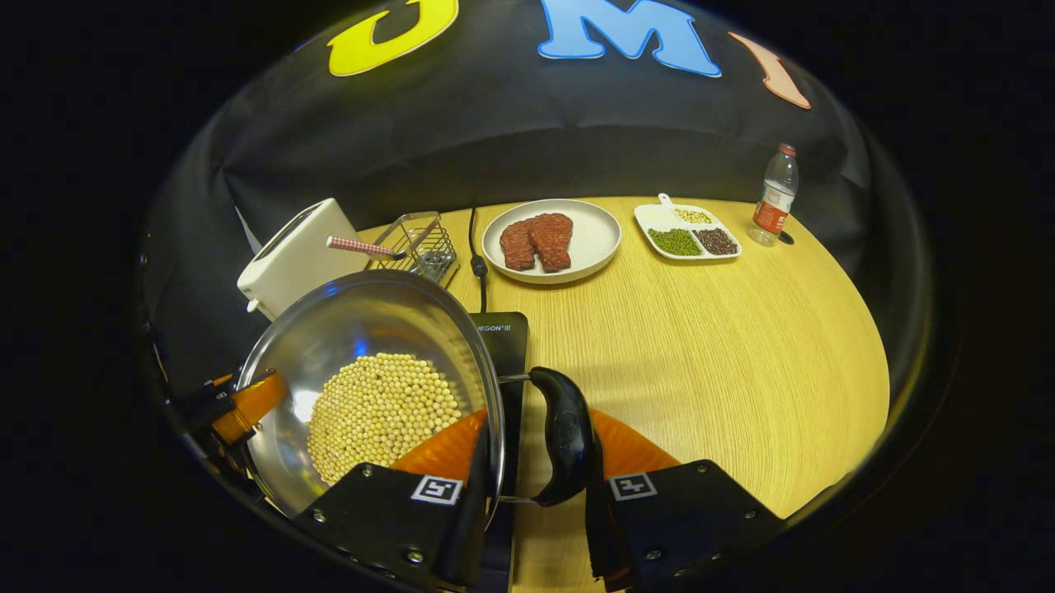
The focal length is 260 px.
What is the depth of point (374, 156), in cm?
39.4
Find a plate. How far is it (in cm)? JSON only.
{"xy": [595, 225], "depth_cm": 39.6}
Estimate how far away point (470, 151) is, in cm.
40.2
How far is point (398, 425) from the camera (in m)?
0.161
